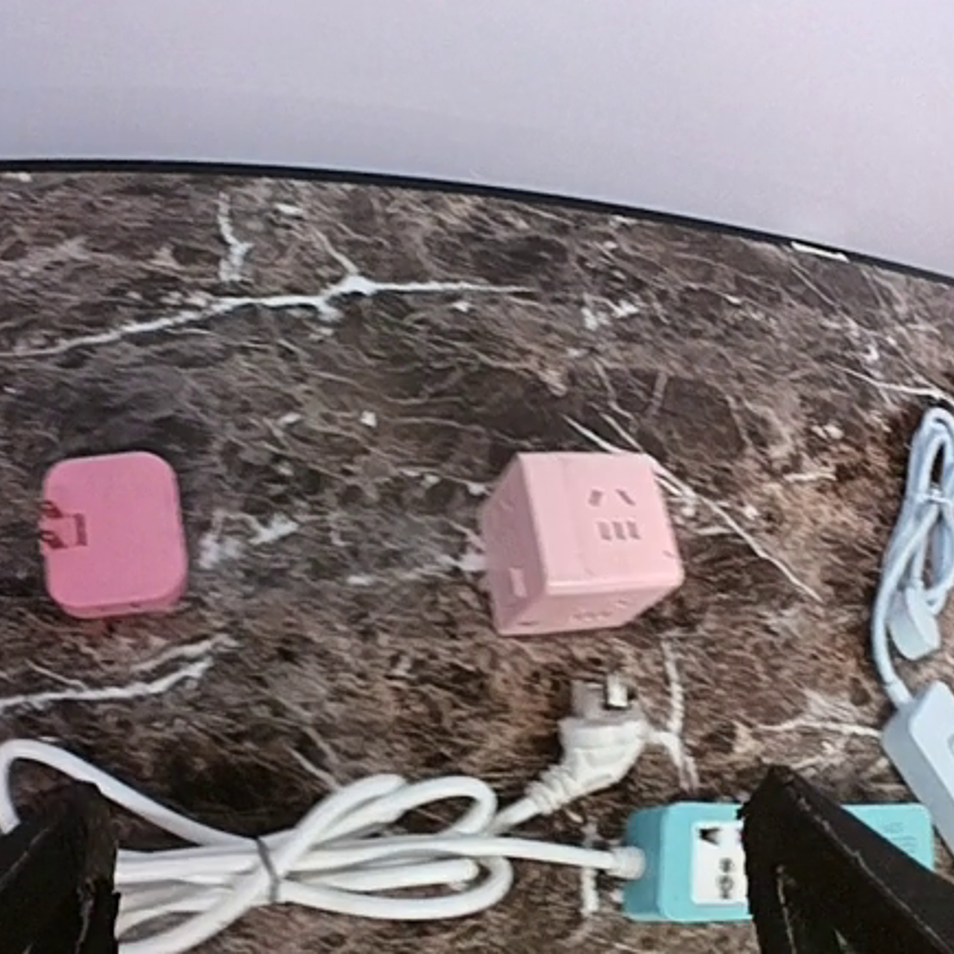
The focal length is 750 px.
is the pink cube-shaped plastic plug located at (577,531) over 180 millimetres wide No.
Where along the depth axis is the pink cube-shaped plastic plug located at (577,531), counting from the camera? 27.6 centimetres.
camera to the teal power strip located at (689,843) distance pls Its depth is about 24.6 centimetres.
